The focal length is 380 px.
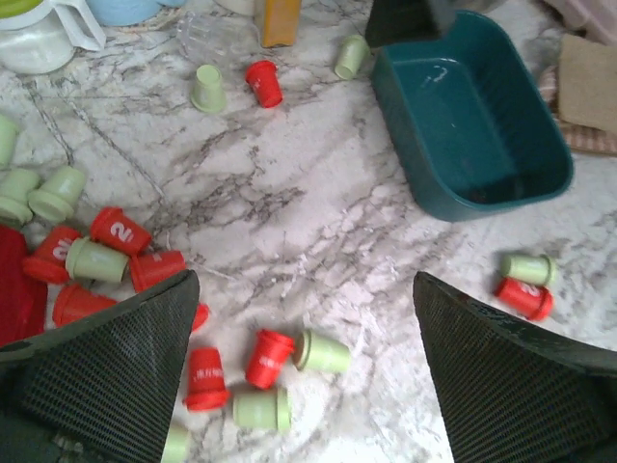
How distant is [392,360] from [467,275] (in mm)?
121

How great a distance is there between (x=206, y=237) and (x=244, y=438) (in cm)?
17.6

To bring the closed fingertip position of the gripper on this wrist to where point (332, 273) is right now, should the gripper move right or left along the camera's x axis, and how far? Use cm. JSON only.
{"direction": "right", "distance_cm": 2.9}

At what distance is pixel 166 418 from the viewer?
118 millimetres

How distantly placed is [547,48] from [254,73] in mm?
434

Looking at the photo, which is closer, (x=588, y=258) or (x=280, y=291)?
(x=280, y=291)

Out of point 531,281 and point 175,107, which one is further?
point 175,107

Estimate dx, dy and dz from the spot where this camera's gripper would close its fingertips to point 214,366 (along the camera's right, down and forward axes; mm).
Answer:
(-68, 87, 148)

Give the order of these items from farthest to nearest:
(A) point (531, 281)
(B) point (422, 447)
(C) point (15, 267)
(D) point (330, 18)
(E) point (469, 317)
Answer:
(D) point (330, 18), (A) point (531, 281), (B) point (422, 447), (C) point (15, 267), (E) point (469, 317)

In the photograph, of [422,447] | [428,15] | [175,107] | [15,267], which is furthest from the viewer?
[175,107]

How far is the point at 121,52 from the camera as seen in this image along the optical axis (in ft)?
1.355

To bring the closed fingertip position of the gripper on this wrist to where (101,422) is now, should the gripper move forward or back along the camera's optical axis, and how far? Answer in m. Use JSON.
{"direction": "back", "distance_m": 0.068}

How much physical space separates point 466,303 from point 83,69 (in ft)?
1.477

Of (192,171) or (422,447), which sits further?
(192,171)

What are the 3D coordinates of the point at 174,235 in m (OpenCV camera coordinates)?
(-0.126, 0.003, 0.353)

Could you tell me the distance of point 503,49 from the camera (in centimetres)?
43.2

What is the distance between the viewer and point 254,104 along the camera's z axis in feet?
1.372

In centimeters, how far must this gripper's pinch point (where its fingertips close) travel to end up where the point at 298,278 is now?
21.1

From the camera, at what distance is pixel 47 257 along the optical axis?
0.299 metres

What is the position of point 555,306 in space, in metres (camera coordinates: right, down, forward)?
(0.262, 0.077, 0.395)

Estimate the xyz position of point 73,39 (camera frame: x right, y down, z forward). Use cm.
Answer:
(-23.9, -19.8, 38.1)

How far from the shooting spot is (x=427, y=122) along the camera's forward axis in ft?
1.463

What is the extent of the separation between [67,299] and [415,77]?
0.440 m

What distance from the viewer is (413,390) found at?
13.42 inches

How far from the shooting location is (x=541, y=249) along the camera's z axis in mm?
417

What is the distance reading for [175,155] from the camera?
15.01 inches

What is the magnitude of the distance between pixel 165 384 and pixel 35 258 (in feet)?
0.807
